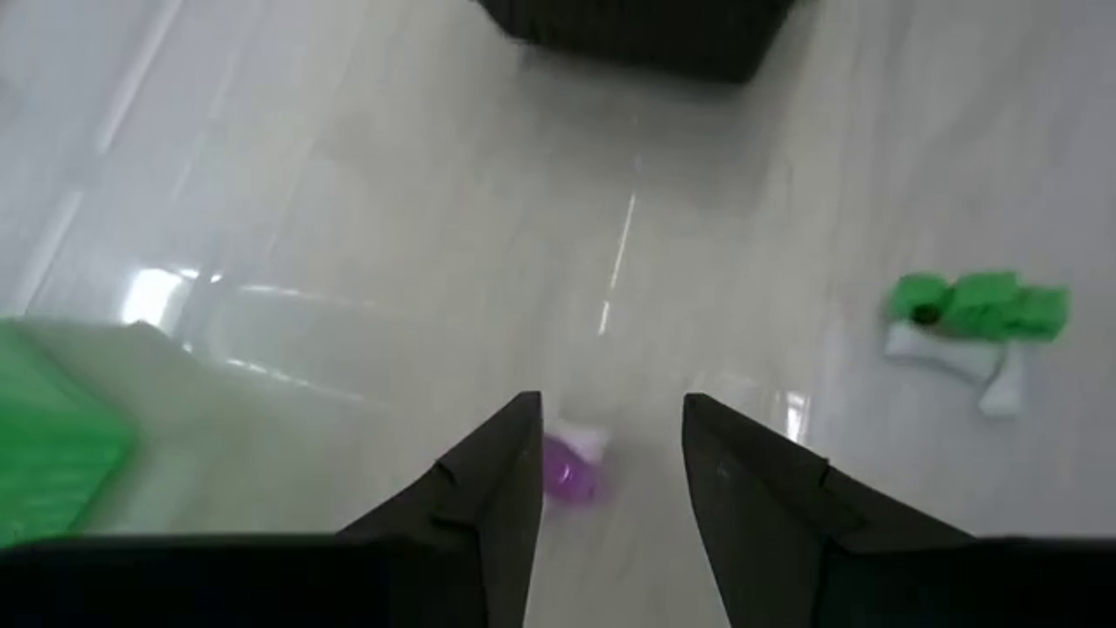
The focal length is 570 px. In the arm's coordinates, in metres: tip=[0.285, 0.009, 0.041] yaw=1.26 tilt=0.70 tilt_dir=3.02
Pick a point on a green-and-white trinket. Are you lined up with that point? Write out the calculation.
Green-and-white trinket: pixel (977, 314)
Spot straight below the gripper: (628, 446)
Error right in the picture: about 0.086 m
Error up in the picture: about 0.028 m
Picture right, in the arm's axes = (cos(yaw), sin(yaw)) = (cos(1.26), sin(1.26)) = (0.306, 0.952)
Picture up, in the arm's axes = (-sin(yaw), cos(yaw)) = (-0.952, 0.306)
Move = error right * picture right + error up * picture up = 0.086 * (0.306, 0.952) + 0.028 * (-0.952, 0.306) = (0.000, 0.090) m
Target = tip + move = (0.285, 0.009) + (0.000, 0.090) = (0.285, 0.099) m
Length of the move = sqrt(0.000^2 + 0.090^2) = 0.090 m
Lined up (within 0.02 m)? 0.090 >= 0.02, so no
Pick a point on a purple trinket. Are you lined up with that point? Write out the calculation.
Purple trinket: pixel (567, 468)
Spot straight below the gripper: (628, 446)
Error right in the picture: about -0.016 m
Error up in the picture: about -0.005 m
Picture right, in the arm's axes = (cos(yaw), sin(yaw)) = (cos(1.26), sin(1.26)) = (0.306, 0.952)
Picture up, in the arm's axes = (-sin(yaw), cos(yaw)) = (-0.952, 0.306)
Move = error right * picture right + error up * picture up = -0.016 * (0.306, 0.952) + (-0.005) * (-0.952, 0.306) = (0.000, -0.017) m
Target = tip + move = (0.285, 0.009) + (0.000, -0.017) = (0.285, -0.008) m
Length of the move = sqrt(0.000^2 + (-0.017)^2) = 0.017 m
Lined up (within 0.02 m)? 0.017 < 0.02, so yes
